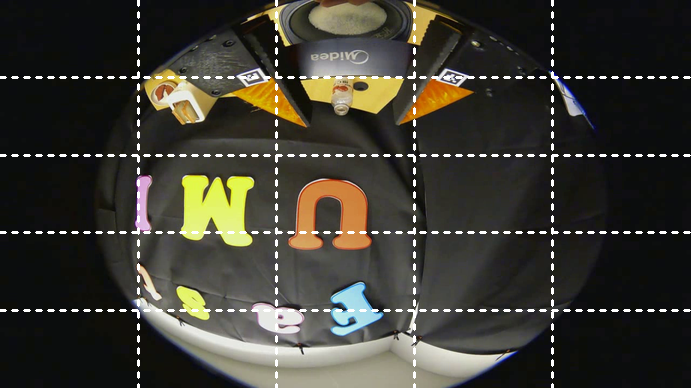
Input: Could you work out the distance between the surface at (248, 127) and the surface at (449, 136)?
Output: I get 81.4 cm.
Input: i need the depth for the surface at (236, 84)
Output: Somewhere near 6.0 cm.
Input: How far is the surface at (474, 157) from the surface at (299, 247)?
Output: Estimated: 74.7 cm.
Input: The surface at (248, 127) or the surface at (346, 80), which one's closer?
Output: The closer one is the surface at (346, 80).
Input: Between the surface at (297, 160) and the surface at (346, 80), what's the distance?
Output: 35.8 cm or so.
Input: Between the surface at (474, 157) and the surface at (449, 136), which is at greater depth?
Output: The more distant is the surface at (449, 136).
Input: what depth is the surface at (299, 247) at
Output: 55.9 cm, roughly.
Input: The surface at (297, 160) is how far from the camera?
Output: Approximately 60.1 cm.
